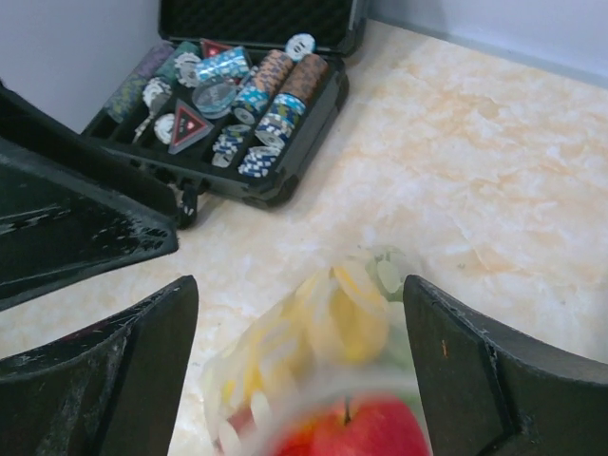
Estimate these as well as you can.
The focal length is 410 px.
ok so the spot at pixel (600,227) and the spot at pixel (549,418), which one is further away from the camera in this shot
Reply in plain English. The farther one is the spot at pixel (600,227).
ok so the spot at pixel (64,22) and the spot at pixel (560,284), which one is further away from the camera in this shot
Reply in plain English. The farther one is the spot at pixel (64,22).
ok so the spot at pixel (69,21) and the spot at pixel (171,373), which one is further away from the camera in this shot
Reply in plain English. The farther one is the spot at pixel (69,21).
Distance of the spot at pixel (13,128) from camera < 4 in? Nope
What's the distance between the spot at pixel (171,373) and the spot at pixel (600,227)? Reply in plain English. My estimate is 15.5 in.
